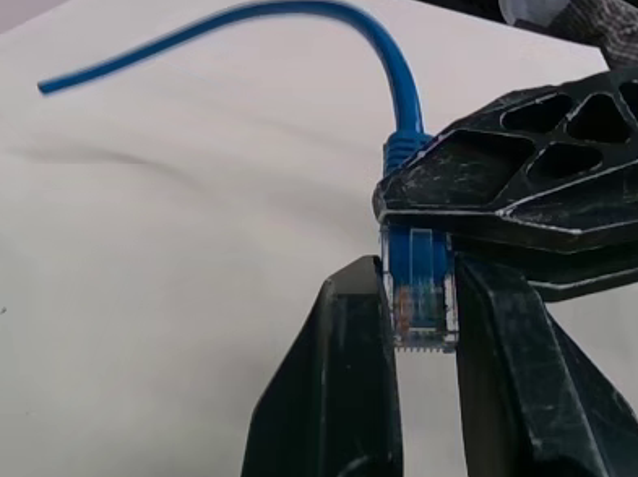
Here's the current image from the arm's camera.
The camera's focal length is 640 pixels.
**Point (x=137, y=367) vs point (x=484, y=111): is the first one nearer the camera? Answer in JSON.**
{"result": false}

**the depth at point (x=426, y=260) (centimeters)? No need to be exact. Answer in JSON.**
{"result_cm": 9}

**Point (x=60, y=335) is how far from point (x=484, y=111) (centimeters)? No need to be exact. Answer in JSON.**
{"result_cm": 15}

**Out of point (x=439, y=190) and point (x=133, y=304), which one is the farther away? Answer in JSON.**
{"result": "point (x=133, y=304)"}

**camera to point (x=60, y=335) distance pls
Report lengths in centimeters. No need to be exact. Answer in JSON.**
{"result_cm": 20}

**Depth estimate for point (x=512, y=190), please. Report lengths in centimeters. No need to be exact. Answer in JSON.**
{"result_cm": 9}

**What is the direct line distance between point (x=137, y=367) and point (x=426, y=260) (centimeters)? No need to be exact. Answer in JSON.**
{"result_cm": 13}

